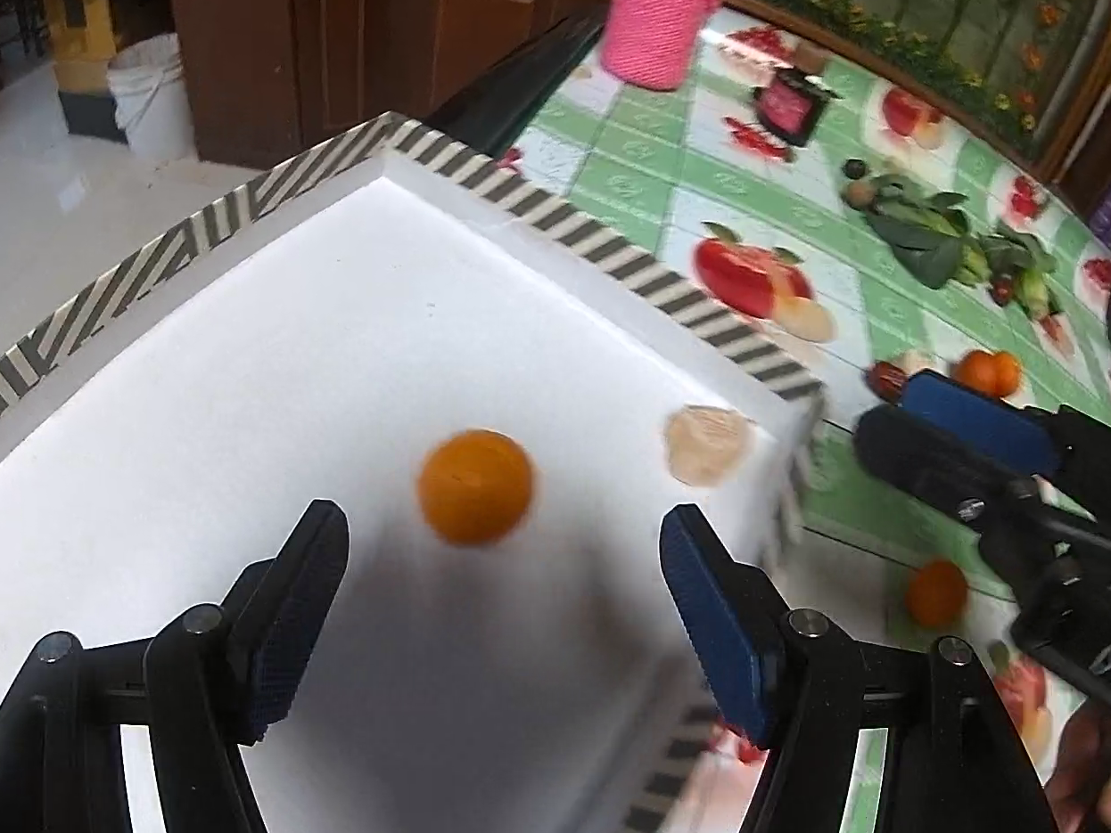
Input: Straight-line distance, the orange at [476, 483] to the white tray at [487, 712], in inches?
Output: approx. 2.6 inches
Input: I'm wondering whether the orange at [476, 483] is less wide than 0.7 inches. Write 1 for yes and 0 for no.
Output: 0
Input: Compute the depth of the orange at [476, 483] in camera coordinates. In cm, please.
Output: approx. 15.3 centimeters
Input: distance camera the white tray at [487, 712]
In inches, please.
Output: approx. 5.2 inches
